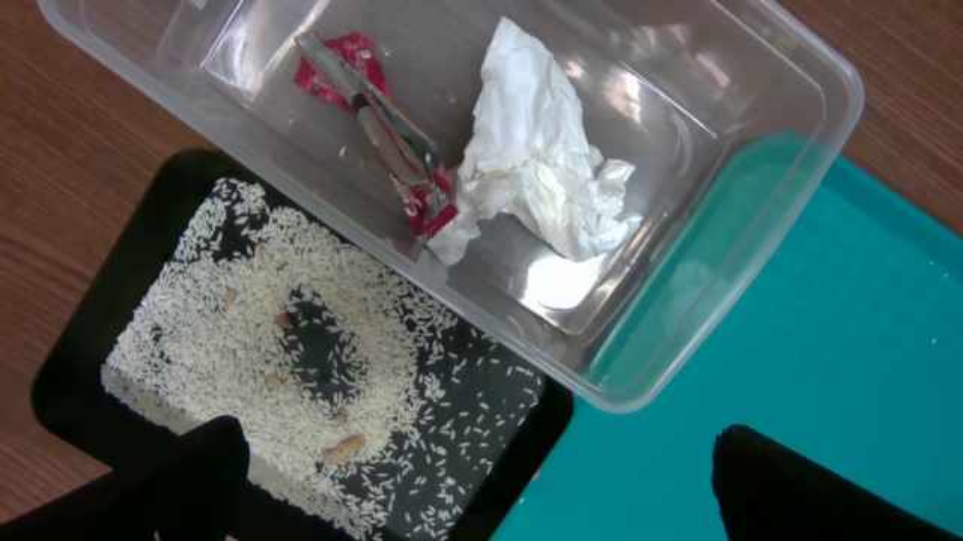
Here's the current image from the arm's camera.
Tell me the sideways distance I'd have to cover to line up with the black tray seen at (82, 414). 24.3 cm to the left.
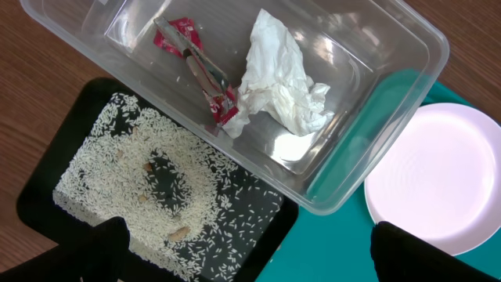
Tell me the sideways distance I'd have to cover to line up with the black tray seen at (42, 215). 24.6 cm to the left.
